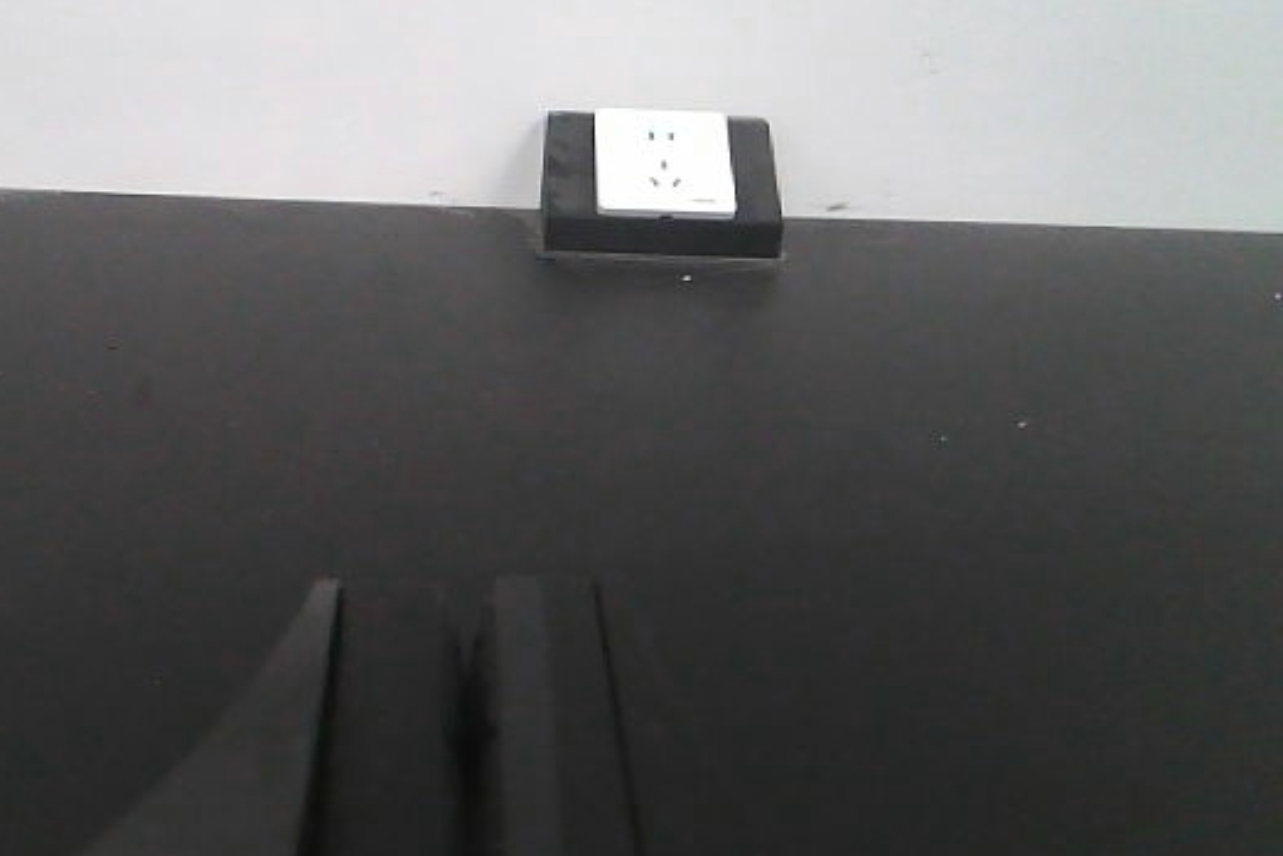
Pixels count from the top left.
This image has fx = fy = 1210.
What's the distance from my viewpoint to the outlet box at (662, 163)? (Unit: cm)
76.3
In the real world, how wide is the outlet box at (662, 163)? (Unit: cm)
8.5
